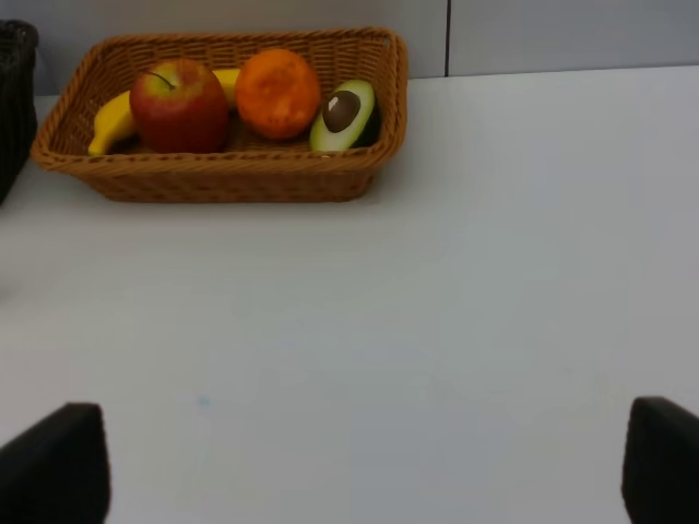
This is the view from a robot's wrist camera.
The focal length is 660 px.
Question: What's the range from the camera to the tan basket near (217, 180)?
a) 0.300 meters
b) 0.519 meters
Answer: b

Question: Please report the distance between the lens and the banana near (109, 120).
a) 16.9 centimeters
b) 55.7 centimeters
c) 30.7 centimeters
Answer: b

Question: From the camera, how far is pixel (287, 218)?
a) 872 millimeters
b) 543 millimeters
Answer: b

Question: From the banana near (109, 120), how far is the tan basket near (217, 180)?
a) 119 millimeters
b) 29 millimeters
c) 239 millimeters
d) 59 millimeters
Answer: a

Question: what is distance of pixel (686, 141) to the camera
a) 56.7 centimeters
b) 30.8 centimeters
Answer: a

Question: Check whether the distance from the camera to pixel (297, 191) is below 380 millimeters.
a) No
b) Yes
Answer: a

